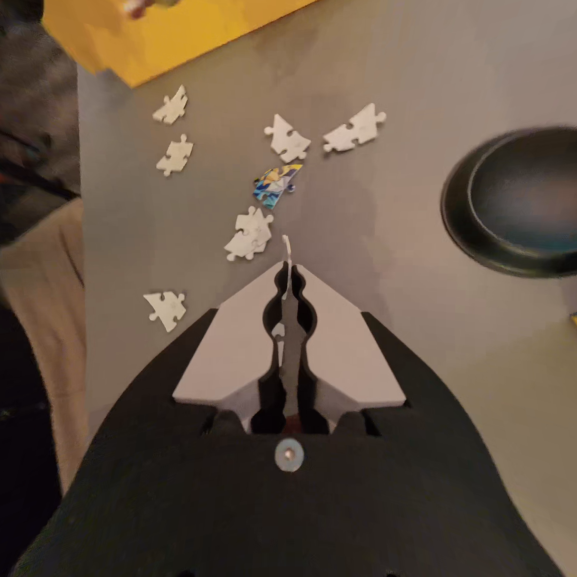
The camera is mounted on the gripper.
Farther one, pixel (127, 29) or pixel (538, 510)?
Looks like pixel (127, 29).
How do pixel (513, 310) and pixel (397, 157) compare, which is closer to the camera?
Pixel (513, 310) is closest.
What distance is pixel (423, 200) from the camera at?
157 mm from the camera.
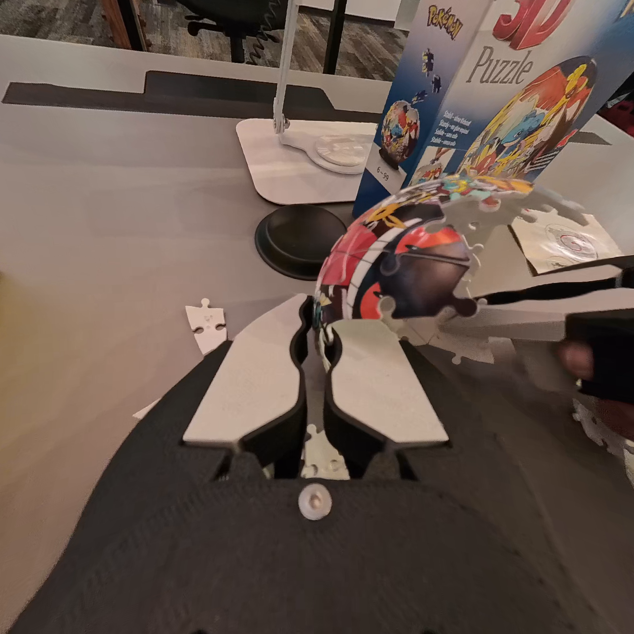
Farther one, pixel (423, 328) or pixel (537, 324)?
Looks like pixel (423, 328).
How do pixel (217, 27) and pixel (202, 296) compare, which is closer to the camera?
Pixel (202, 296) is closest.
What distance is pixel (231, 140) from the camera at?
312 mm from the camera.
